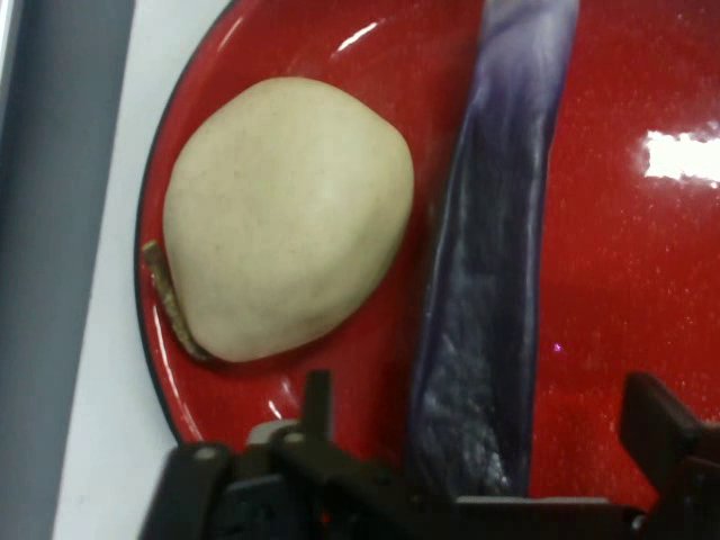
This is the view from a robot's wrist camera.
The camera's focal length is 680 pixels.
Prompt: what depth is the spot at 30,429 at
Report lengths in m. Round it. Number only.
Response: 0.27

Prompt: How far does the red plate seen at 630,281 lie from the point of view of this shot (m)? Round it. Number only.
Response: 0.23

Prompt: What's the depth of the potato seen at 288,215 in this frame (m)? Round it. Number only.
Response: 0.20

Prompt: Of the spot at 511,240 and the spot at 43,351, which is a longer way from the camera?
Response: spot at 43,351

